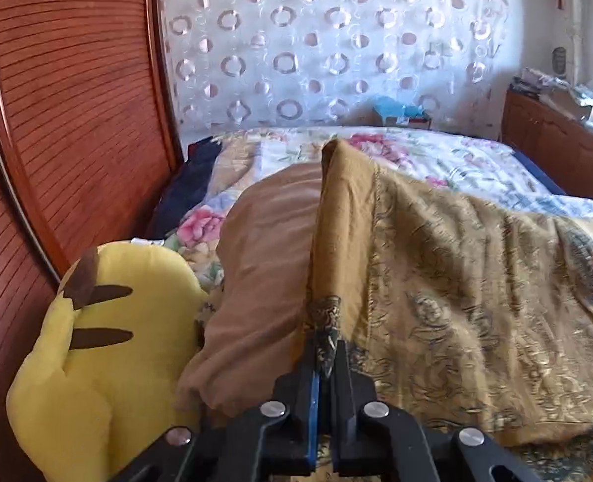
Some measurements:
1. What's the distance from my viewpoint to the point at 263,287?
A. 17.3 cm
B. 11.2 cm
A
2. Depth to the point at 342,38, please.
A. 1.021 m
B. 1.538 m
B
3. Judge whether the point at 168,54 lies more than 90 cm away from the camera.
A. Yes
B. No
A
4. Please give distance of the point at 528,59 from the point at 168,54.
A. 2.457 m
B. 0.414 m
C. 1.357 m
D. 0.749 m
A
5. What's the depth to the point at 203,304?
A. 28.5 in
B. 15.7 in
B
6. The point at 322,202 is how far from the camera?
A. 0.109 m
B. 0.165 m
B
